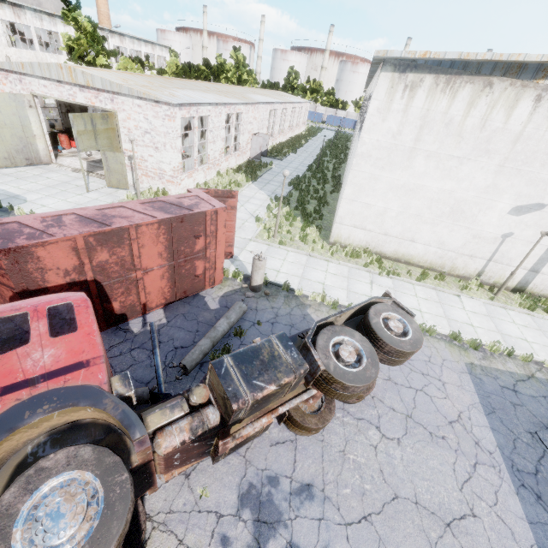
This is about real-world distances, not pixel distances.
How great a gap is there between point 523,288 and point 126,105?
2253cm

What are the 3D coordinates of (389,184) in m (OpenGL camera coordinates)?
(5.24, 4.07, -12.47)

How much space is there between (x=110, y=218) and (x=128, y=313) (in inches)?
114

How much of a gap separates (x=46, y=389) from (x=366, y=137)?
13.0 m

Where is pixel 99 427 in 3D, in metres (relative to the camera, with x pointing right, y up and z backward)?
(-2.32, -2.05, -3.65)

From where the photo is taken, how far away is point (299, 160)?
31.1 m

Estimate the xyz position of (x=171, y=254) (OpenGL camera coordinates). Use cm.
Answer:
(-309, 58, -827)

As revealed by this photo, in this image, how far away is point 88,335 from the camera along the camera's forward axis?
404cm

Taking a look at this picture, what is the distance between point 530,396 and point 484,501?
4.31 meters

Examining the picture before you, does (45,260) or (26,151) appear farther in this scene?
(26,151)

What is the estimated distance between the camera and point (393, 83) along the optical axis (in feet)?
34.8

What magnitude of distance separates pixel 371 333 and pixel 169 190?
1545 centimetres

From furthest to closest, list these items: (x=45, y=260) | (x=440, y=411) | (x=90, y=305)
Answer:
(x=440, y=411), (x=45, y=260), (x=90, y=305)

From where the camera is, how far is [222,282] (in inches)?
413

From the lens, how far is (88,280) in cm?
683

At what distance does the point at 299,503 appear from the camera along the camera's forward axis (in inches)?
209

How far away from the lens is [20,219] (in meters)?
6.29

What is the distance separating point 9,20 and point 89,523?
5417cm

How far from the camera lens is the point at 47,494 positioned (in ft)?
9.34

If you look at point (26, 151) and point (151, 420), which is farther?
point (26, 151)

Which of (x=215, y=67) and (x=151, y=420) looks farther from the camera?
(x=215, y=67)

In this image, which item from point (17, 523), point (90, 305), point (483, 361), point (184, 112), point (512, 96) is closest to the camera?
point (17, 523)

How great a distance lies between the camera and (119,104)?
15.0 meters
